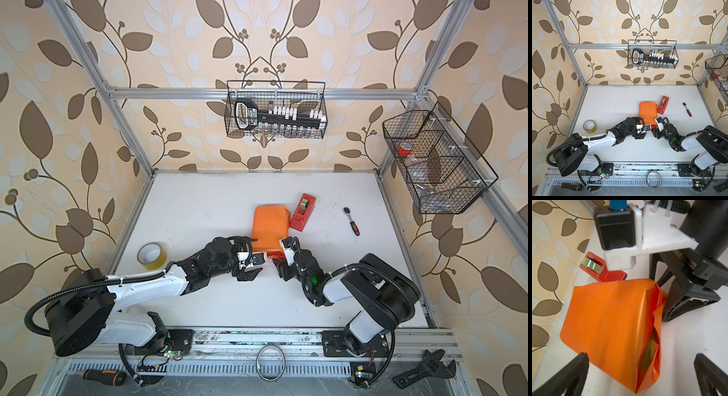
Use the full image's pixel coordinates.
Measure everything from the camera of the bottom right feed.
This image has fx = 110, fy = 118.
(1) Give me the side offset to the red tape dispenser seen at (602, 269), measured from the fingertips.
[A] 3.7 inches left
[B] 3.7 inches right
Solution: A
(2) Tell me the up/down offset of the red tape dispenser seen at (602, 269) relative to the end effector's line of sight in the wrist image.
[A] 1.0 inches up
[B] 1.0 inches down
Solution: A
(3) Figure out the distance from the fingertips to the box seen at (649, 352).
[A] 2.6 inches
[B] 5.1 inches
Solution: A
